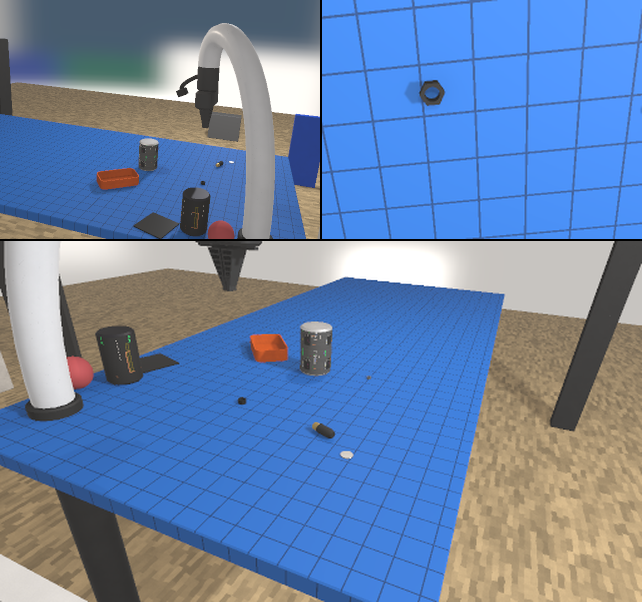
> What's the depth to the nut at (435, 100)?
Options: 31.9 centimetres | 58.8 centimetres
31.9 centimetres
> How far does the camera sit from point (349, 92)?
Options: 20.5 centimetres | 13.4 centimetres | 31.3 centimetres | 47.8 centimetres
31.3 centimetres
> Guess how far point (600, 170) is from the lens.
Options: 60.4 centimetres | 36.8 centimetres
36.8 centimetres
> what depth is point (393, 190) at
Options: 34.5 centimetres | 15.8 centimetres
34.5 centimetres
> Depth estimate for point (564, 10), please.
Options: 31.9 centimetres | 16.5 centimetres | 4.4 centimetres | 8.5 centimetres
31.9 centimetres
